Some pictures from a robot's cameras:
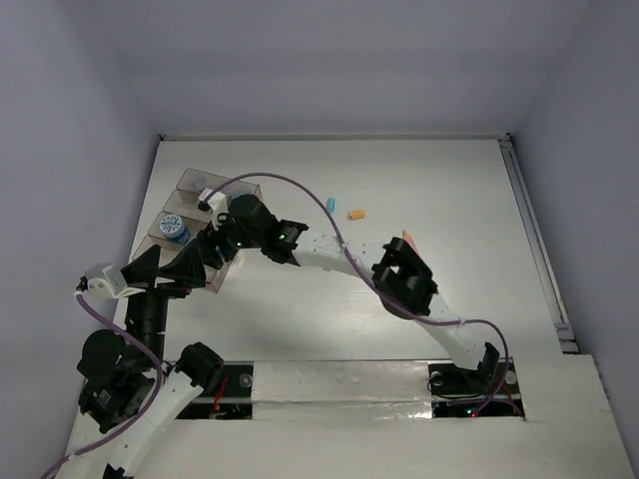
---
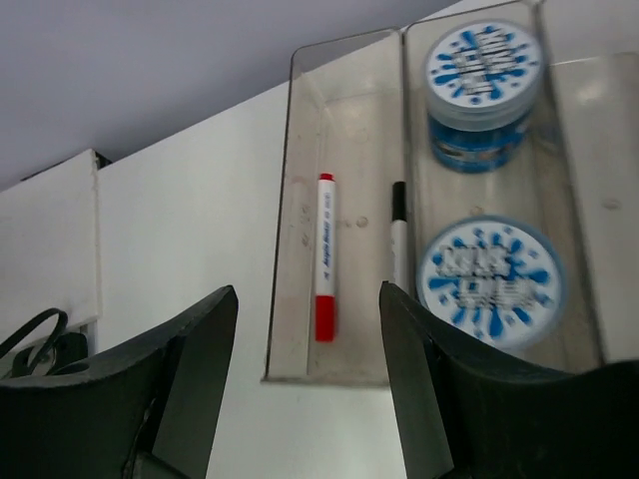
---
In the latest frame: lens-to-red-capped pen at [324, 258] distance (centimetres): 28.2
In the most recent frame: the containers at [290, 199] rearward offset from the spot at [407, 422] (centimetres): 15.6
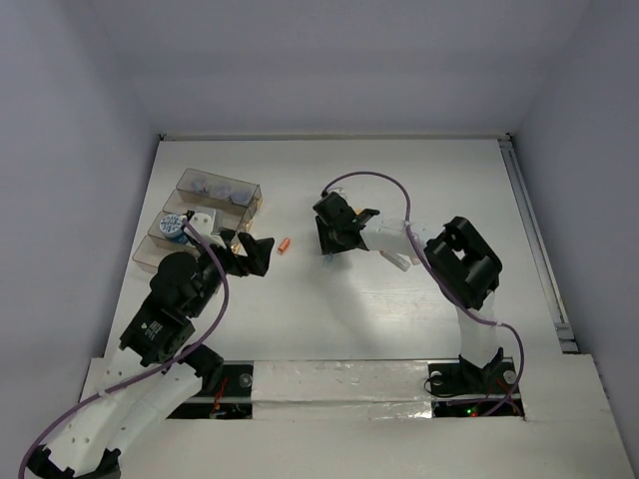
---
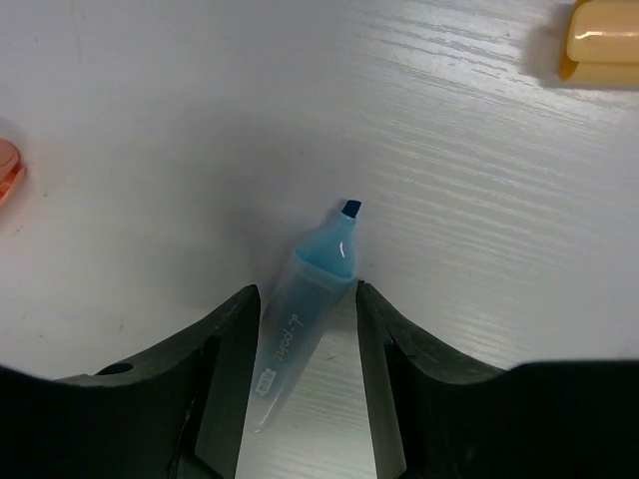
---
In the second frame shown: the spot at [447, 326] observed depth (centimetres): 9.9
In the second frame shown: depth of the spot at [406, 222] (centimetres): 25.3
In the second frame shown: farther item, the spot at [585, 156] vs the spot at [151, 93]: spot at [151, 93]
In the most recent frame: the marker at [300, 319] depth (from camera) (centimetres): 14.9
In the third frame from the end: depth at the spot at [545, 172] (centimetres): 25.8
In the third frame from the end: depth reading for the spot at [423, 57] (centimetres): 24.6
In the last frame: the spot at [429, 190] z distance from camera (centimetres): 14.0
